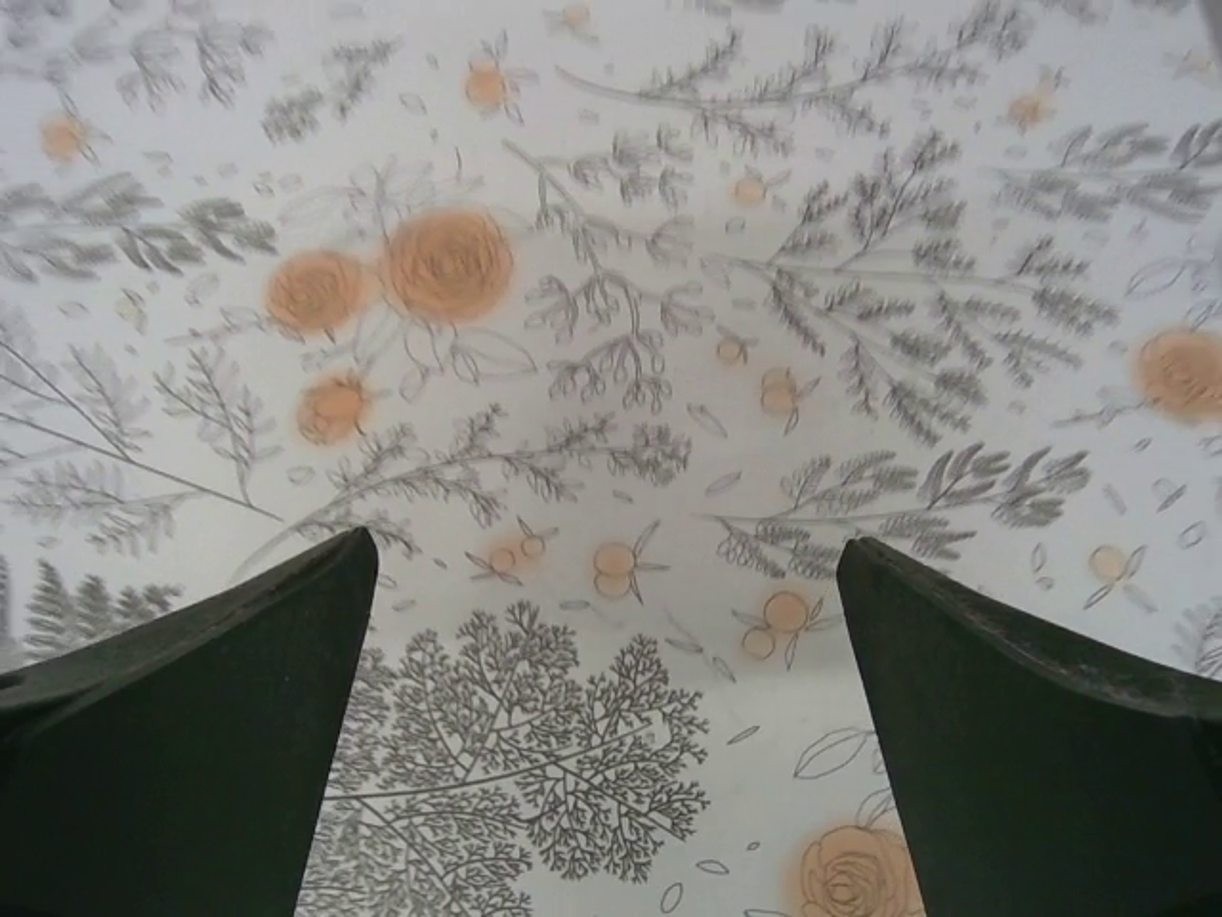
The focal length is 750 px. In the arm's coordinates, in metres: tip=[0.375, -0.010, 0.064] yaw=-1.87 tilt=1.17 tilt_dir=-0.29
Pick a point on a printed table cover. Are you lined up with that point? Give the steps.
Printed table cover: pixel (631, 304)
Spot straight below the gripper: (613, 589)
Offset right in the image ~ 0.004 m
Offset up in the image ~ 0.084 m
Image right, in the arm's axes = (cos(yaw), sin(yaw)) = (cos(-1.87), sin(-1.87)) = (-0.295, -0.956)
Image up, in the arm's axes = (-sin(yaw), cos(yaw)) = (0.956, -0.295)
Move = offset right * image right + offset up * image up = 0.004 * (-0.295, -0.956) + 0.084 * (0.956, -0.295) = (0.079, -0.029) m
New position = tip + move = (0.375, -0.010) + (0.079, -0.029) = (0.454, -0.039) m
Distance to move = sqrt(0.079**2 + (-0.029)**2) = 0.084 m
Lined up (within 0.02 m)? 0.084 >= 0.02, so no
